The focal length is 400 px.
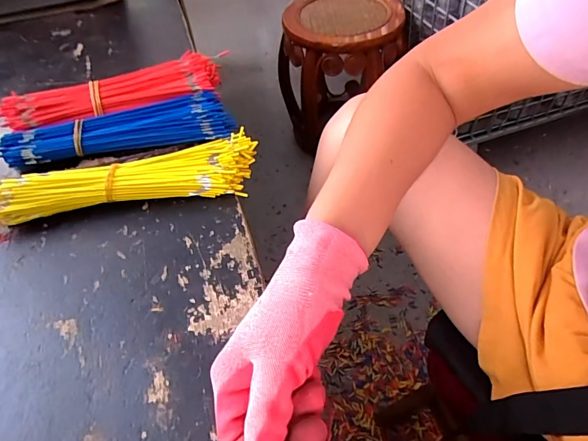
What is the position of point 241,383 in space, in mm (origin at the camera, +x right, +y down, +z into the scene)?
(-29, 91, 226)

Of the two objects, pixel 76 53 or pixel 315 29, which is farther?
pixel 315 29

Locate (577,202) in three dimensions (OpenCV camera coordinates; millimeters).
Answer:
(773, -48, 1051)

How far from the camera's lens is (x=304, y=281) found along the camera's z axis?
0.23m

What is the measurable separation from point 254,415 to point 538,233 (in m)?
0.35

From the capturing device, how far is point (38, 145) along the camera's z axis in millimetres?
447

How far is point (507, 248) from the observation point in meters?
0.41

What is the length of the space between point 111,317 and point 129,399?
73 mm

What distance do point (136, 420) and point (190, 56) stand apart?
1.421 ft

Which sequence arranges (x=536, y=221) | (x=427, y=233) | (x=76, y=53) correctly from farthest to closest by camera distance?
(x=76, y=53) → (x=427, y=233) → (x=536, y=221)

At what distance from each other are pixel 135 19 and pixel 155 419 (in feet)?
2.10

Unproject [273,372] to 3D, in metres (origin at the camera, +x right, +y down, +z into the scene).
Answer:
(-0.010, 0.079, 0.208)

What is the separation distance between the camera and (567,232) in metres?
0.41

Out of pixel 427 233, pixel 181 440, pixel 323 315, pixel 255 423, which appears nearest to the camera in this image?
pixel 255 423

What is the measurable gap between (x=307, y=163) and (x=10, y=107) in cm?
88.1

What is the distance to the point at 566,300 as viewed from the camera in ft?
1.10

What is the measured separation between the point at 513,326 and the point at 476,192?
149 millimetres

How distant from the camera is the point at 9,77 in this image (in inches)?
23.45

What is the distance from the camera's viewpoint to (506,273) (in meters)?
0.40

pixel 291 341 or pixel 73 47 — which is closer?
pixel 291 341

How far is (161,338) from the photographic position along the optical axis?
0.32 meters

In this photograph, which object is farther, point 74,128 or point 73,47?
point 73,47

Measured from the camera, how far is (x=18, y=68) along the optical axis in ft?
2.00
